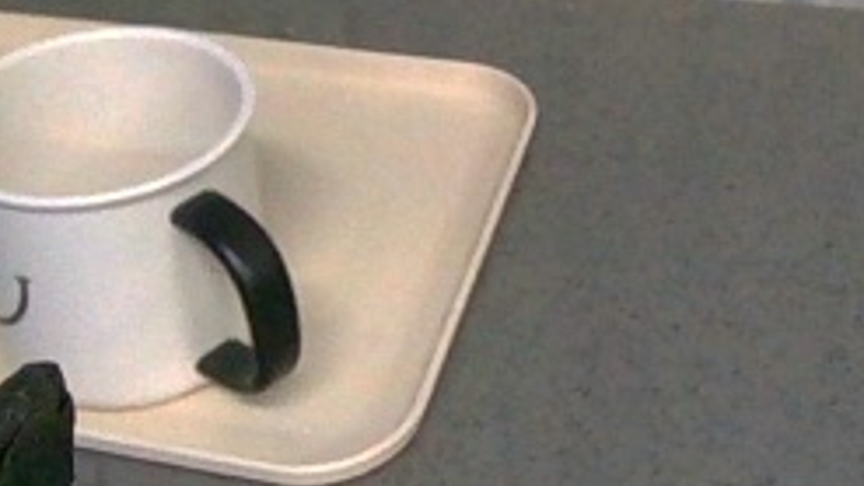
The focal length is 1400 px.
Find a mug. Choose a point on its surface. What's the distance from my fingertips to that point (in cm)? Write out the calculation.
Where the fingertips would meet: at (645, 413), depth ≈ 10.0 cm
Mug: at (96, 155), depth ≈ 46.2 cm
Forward = object depth - fingertip depth = 46.2 - 10.0 = 36.2 cm
Right of the fingertips ≈ -15.4 cm
Down from the fingertips ≈ -0.4 cm
Straight-line distance = sqrt(forward^2 + right^2 + down^2) = sqrt(36.2^2 + (-15.4)^2 + (-0.4)^2) = 39.3 cm
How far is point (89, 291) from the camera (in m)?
0.397
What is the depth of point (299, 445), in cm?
41.4
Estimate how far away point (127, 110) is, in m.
0.458
